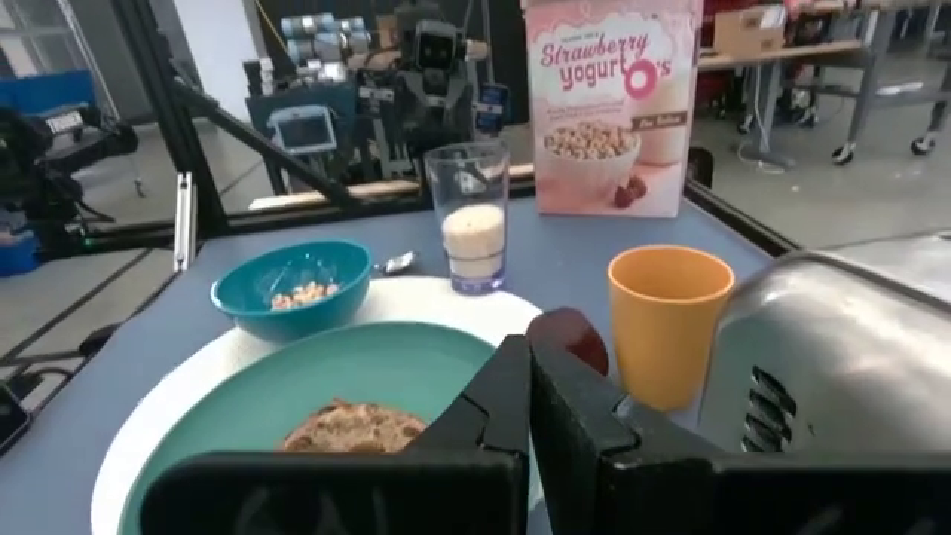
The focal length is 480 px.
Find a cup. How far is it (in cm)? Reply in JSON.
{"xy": [467, 165], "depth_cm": 44.2}
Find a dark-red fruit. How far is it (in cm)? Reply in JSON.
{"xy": [559, 327], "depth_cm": 34.6}
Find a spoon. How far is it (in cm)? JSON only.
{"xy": [401, 262], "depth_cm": 58.1}
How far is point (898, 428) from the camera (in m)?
0.112
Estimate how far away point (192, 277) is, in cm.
62.8
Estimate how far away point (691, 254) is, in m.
0.336
